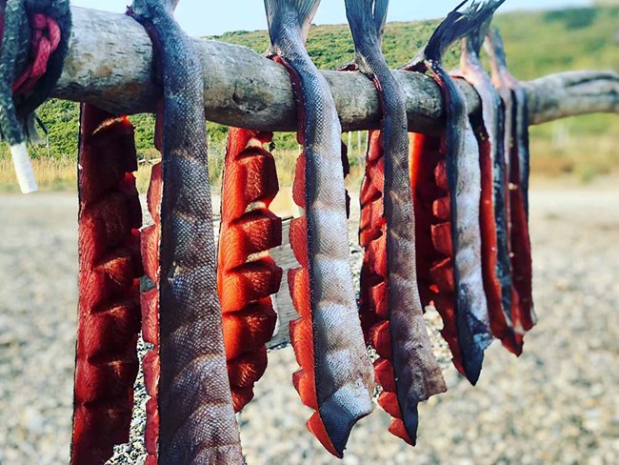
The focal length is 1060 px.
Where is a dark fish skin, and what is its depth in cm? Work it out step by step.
Location: (498, 192)
Endpoints: (478, 32), (507, 347)
Apparent size = sqrt((507 - 478)**2 + (347 - 32)**2) = 316 px
Physical size ~ 54.1 cm
Depth = focal length * physical size / apparent size = 1060 * 54.1 / 316 = 181.5 cm
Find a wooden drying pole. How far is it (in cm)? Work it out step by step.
Location: (269, 87)
Endpoints: (64, 68), (616, 110)
Apparent size = sqrt((616 - 64)**2 + (110 - 68)**2) = 554 px
Physical size ~ 71.0 cm
Depth = focal length * physical size / apparent size = 1060 * 71.0 / 554 = 135.8 cm
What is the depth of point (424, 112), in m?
1.642
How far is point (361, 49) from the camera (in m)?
1.560
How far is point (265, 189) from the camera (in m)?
1.465
